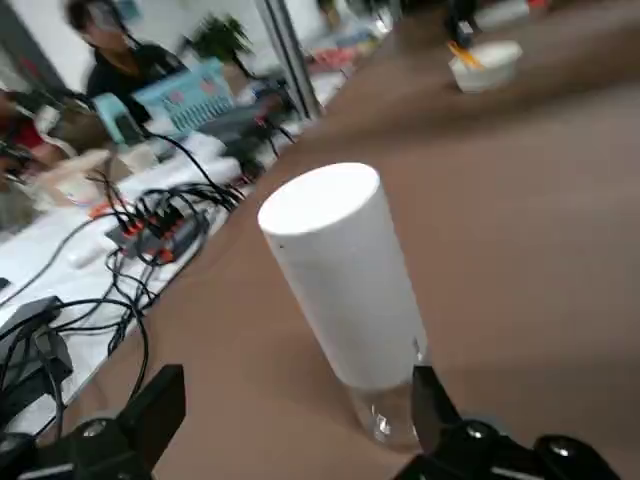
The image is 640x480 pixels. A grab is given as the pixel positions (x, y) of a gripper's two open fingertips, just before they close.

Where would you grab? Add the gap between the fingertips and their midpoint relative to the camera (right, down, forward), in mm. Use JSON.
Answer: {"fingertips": [[261, 277], [415, 219]], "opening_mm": 78, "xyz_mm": [8, 2, 184]}

